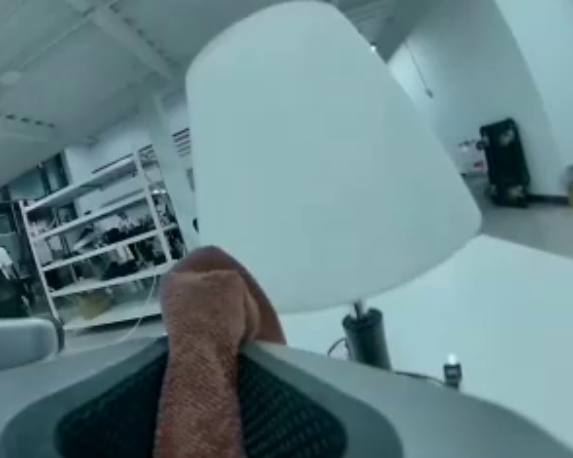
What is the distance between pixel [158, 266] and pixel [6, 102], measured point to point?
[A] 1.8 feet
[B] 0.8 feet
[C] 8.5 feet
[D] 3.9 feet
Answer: C
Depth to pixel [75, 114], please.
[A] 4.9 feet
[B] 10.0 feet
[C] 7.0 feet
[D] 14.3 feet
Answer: B
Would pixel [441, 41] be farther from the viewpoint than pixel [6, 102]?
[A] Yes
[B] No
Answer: A
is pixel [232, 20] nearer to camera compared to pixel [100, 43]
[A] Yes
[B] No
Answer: B
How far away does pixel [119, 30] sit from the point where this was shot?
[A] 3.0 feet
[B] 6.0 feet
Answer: B
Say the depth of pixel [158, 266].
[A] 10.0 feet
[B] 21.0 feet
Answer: A
